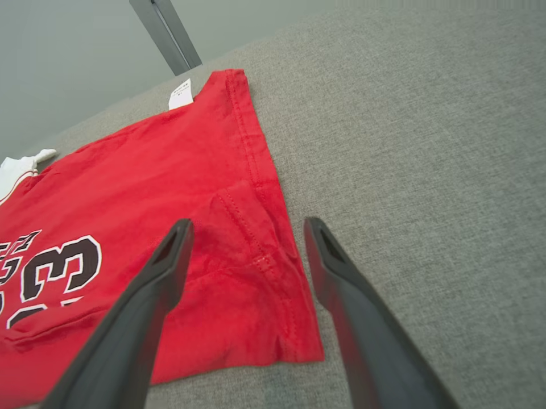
How far into the scene is point 307,184, counting from the camera?
around 184 millimeters

How much larger is the depth of point 432,73 than that of point 405,275?
around 70 millimeters

Depth estimate for point 516,54, please.
around 204 millimeters

Tell me the distance between the camera and point 190,192.
around 201 millimeters

how far is point 432,73 from point 244,104 in real life
around 141 millimeters

For this image, determine the depth of point 502,321.
around 126 millimeters

How far off is point 244,104 from whoever took this picture?
around 238 millimeters

